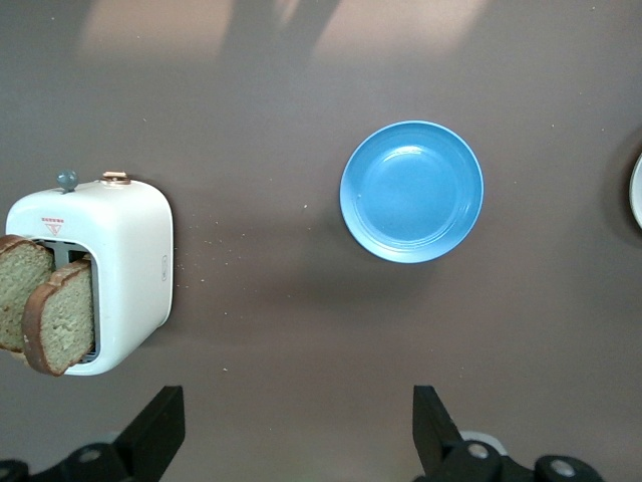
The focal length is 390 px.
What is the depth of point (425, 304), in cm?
60.7
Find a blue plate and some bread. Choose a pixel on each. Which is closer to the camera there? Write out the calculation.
Blue plate: pixel (411, 196), depth ≈ 56.0 cm
Bread: pixel (58, 310), depth ≈ 39.6 cm
Depths: 39.6 < 56.0
Closer: bread
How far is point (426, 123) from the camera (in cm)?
52.1
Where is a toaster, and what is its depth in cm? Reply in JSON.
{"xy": [114, 218], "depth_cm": 43.4}
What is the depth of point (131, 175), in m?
0.568
